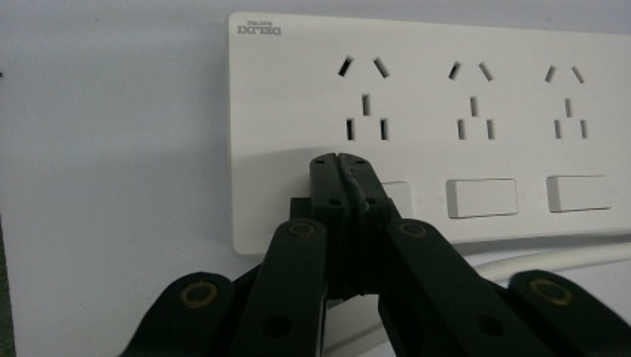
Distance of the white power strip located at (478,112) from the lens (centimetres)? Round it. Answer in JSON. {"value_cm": 13}
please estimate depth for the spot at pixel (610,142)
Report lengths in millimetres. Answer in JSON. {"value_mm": 136}
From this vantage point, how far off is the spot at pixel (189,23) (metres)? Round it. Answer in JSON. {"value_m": 0.14}
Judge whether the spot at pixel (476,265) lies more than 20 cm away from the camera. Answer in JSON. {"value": false}
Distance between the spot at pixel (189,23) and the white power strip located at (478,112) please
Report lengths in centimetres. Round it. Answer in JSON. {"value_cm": 12}
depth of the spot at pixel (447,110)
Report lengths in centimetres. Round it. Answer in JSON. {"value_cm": 12}
